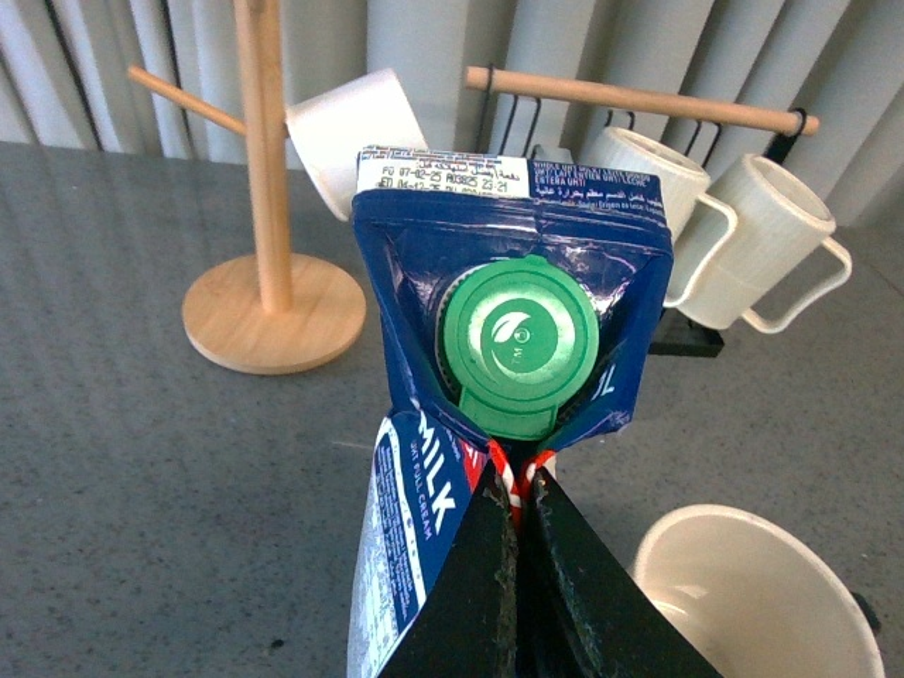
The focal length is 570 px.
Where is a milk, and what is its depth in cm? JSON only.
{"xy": [425, 509], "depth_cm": 10.5}
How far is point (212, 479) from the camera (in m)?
0.31
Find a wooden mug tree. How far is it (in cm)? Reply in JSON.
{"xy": [269, 295], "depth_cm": 39.8}
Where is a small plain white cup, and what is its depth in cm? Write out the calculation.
Location: (355, 133)
Opposite edges: (305, 169), (415, 118)
Apparent size = √((415 - 305)² + (169 - 118)²) = 121 px
True size ≈ 6.8 cm
Depth = focal length · true size / apparent size = 570 · 6.8 / 121 = 32.0 cm
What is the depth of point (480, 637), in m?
0.06
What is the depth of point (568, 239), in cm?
11.9
